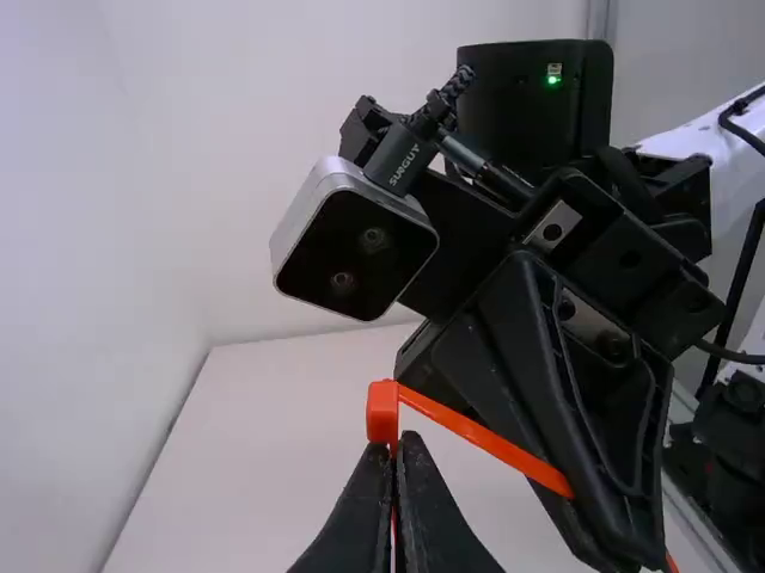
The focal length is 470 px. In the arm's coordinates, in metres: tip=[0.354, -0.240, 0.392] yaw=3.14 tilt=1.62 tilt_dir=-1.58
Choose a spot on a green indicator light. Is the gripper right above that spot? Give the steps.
Green indicator light: pixel (551, 80)
Spot straight below the gripper: (395, 460)
Gap right in the image ~ 0.079 m
Gap up in the image ~ 0.149 m
Image right, in the arm's axes = (cos(yaw), sin(yaw)) = (cos(3.14), sin(3.14)) = (-1.000, 0.002)
Image up, in the arm's axes = (-sin(yaw), cos(yaw)) = (-0.002, -1.000)
Move = gap right * image right + gap up * image up = 0.079 * (-1.000, 0.002) + 0.149 * (-0.002, -1.000) = (-0.079, -0.149) m
Goal = tip + move = (0.354, -0.240) + (-0.079, -0.149) = (0.275, -0.389) m
Length of the move = sqrt((-0.079)**2 + (-0.149)**2) = 0.169 m
Lined up (within 0.02 m)? 0.169 >= 0.02, so no
